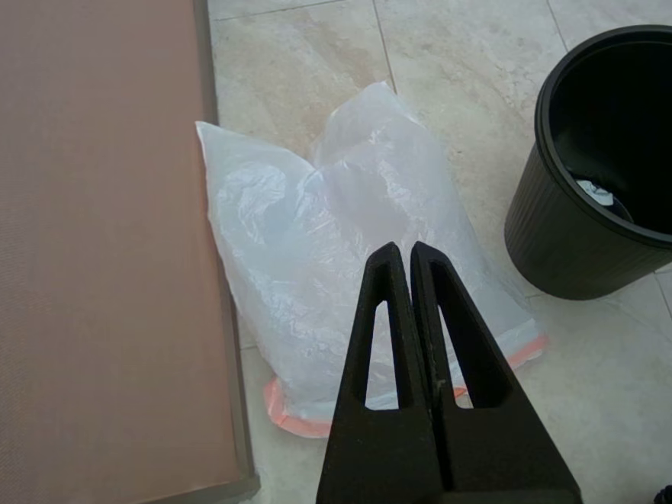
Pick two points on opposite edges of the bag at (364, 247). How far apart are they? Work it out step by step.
Actual span ≈ 31.2 cm
Endpoints: (231, 288), (466, 216)
Apparent span = √((466 − 231)² + (288 − 216)²) = 246 px
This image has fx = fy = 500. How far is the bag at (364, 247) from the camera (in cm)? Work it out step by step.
Depth = focal length × actual span ÷ apparent span = 500 × 31.2 ÷ 246 = 63.4 cm
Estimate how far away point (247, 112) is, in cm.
81.0
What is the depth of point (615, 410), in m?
0.655
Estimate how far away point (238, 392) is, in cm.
62.4
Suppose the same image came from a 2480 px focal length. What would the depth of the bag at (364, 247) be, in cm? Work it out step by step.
Depth = focal length × actual span ÷ apparent span = 2480 × 31.2 ÷ 246 = 314.5 cm
